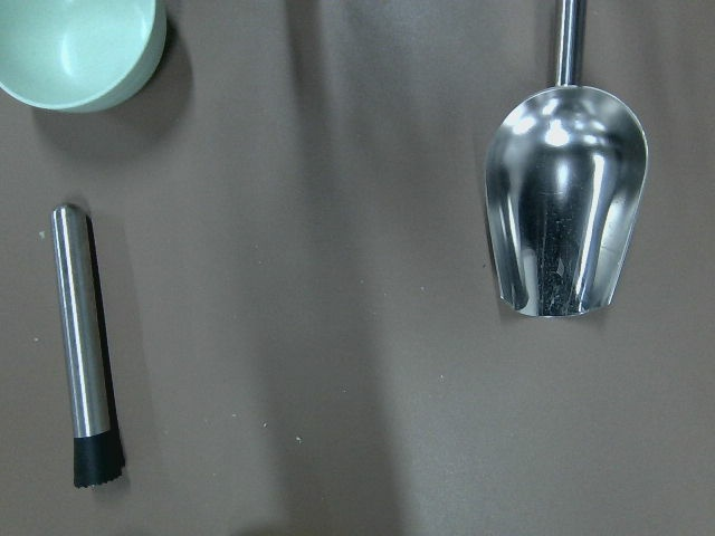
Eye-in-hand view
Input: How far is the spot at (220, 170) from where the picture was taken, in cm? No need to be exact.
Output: 39 cm
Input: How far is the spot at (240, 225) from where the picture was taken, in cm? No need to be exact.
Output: 38 cm
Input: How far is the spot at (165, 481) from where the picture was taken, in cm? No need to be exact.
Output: 39 cm
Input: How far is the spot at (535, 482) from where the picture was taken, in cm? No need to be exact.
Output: 35 cm
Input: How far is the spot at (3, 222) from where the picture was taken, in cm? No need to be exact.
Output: 41 cm
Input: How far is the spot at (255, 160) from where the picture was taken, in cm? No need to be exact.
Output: 38 cm
